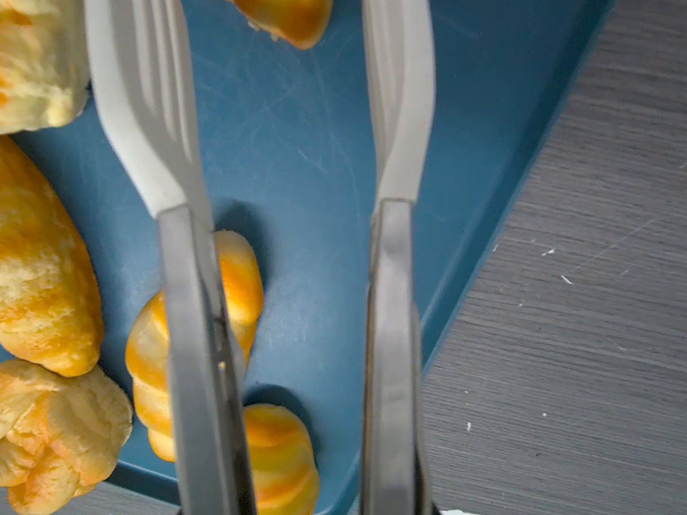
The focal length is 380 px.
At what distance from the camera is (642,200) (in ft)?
0.62

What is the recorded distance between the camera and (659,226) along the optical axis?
193mm

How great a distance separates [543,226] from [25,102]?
22.7 centimetres

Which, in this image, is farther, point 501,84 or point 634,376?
point 634,376

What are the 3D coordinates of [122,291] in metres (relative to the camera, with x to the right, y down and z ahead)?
(-0.123, 0.018, 0.198)

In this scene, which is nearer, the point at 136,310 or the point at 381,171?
the point at 381,171

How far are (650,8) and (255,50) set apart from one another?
0.16m

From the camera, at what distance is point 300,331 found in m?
0.21

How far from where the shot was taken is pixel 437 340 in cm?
20.0

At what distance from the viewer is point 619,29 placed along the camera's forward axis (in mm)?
165

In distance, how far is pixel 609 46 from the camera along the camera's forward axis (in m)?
0.17

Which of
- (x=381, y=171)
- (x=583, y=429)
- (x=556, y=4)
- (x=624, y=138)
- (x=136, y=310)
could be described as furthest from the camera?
(x=583, y=429)

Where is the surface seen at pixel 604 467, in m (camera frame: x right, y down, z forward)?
(0.158, 0.121, 0.244)

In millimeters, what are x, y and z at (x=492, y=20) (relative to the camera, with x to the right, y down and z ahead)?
(58, -88, 159)

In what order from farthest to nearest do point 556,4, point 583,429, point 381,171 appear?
point 583,429
point 556,4
point 381,171

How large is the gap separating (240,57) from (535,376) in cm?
21.7

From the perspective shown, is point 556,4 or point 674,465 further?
point 674,465

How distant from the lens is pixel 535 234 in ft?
0.64

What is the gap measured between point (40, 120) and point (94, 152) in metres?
0.03

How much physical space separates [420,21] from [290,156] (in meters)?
0.10

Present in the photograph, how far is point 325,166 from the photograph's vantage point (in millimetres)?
176

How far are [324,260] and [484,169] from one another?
0.275 feet

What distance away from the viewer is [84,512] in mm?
271
